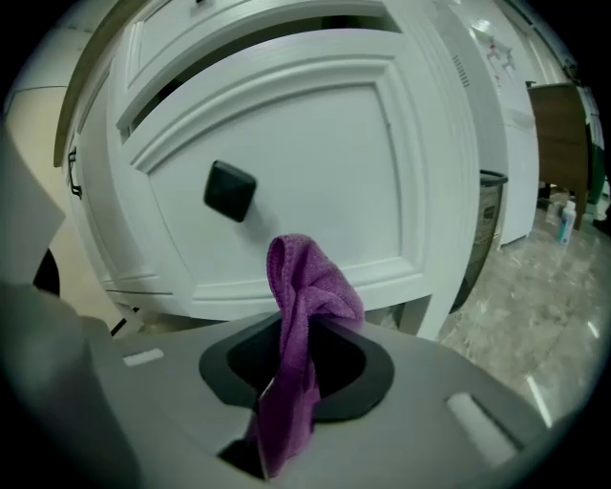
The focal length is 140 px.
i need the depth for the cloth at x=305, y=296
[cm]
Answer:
9.5 centimeters
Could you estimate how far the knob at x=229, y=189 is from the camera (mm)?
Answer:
77 millimeters
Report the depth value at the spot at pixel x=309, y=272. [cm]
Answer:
10.1 centimeters
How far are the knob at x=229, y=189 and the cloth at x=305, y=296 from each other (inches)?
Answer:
3.3 inches
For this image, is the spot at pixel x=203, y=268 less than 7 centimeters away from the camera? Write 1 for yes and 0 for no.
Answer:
0
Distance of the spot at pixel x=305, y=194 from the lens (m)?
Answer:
0.091 meters
